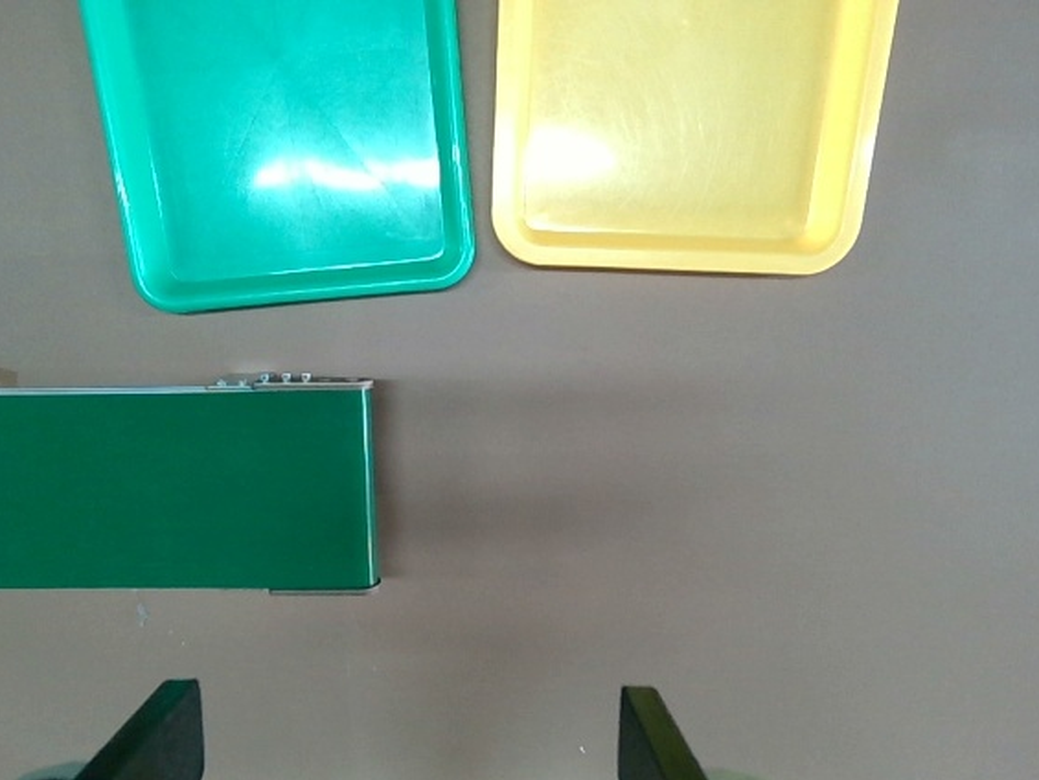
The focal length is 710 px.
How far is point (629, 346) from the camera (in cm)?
55.5
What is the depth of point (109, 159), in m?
0.523
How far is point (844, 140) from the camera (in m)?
0.500
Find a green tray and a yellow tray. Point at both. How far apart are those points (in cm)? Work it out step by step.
Green tray: at (285, 133), depth: about 51.7 cm
Yellow tray: at (677, 133), depth: about 51.5 cm
Gap in the image plane: about 28.6 cm
Depth gap = 51.7 - 51.5 = 0.2 cm
Distance = sqrt(gap in the image plane^2 + depth gap^2) = sqrt(28.6^2 + 0.2^2) = 28.6 cm
